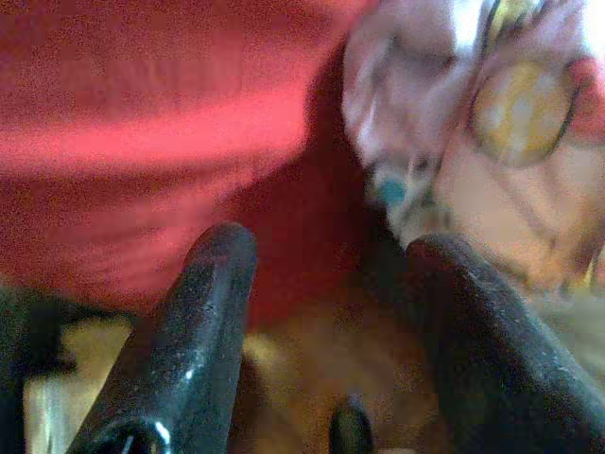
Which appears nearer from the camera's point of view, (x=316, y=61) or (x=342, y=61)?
(x=316, y=61)

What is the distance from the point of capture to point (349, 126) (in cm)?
30.8

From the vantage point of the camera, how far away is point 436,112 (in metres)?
0.284

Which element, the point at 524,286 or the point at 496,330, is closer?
the point at 496,330

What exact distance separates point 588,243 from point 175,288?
26.2 centimetres

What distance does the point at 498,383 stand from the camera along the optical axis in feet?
0.201

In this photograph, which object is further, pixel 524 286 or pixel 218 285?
pixel 524 286

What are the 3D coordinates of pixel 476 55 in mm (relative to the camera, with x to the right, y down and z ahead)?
(124, -124, 271)

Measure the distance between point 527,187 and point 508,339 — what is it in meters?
0.231

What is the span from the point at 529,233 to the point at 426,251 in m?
0.207

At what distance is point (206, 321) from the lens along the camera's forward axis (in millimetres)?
63

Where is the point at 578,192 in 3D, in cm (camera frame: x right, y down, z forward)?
(17.5, -2.2, 24.0)

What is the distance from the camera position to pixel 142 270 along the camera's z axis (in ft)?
0.966

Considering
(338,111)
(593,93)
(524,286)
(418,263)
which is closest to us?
(418,263)

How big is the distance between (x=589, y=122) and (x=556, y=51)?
0.180ft

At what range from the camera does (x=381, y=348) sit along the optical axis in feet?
2.670

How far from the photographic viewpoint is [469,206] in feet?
0.909

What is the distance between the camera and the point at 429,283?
0.091 meters

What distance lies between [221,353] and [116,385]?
0.016 m

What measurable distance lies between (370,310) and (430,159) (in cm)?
59.4

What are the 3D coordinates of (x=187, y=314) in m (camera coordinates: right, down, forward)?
(-0.020, 0.015, 0.064)

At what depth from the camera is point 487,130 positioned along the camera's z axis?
0.262 m

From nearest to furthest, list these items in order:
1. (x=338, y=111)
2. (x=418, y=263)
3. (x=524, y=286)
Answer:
(x=418, y=263) < (x=524, y=286) < (x=338, y=111)
